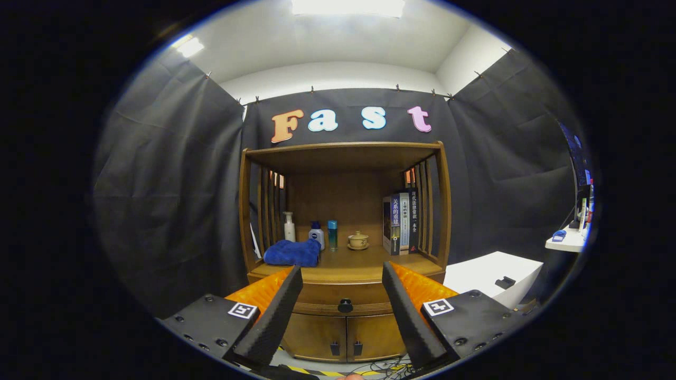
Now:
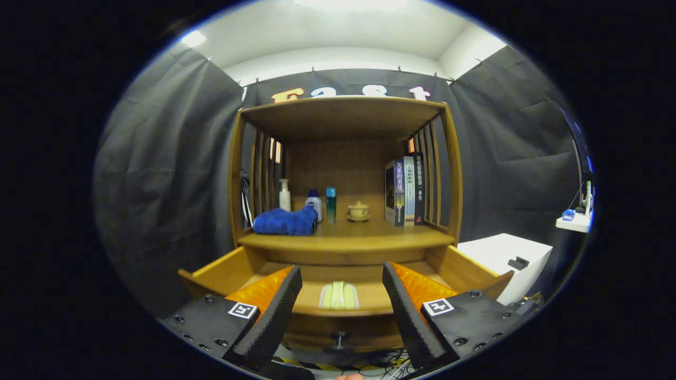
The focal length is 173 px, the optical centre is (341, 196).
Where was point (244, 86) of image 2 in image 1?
[244, 105]
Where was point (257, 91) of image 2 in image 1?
[258, 111]
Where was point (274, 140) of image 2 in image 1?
[278, 174]
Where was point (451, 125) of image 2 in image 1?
[444, 163]
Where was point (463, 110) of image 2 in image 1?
[461, 128]
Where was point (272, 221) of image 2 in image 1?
[281, 255]
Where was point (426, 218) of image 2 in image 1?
[420, 247]
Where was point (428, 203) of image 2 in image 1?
[421, 233]
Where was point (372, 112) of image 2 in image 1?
[370, 154]
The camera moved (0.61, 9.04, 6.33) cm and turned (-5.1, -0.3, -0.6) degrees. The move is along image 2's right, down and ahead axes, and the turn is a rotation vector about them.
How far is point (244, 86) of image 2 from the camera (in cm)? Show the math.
In image 1: (244, 105)
Lens distortion: too large to triangulate
Depth ≈ 133.6 cm
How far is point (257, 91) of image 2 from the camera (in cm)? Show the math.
In image 1: (258, 111)
Lens distortion: too large to triangulate
Depth ≈ 135.9 cm
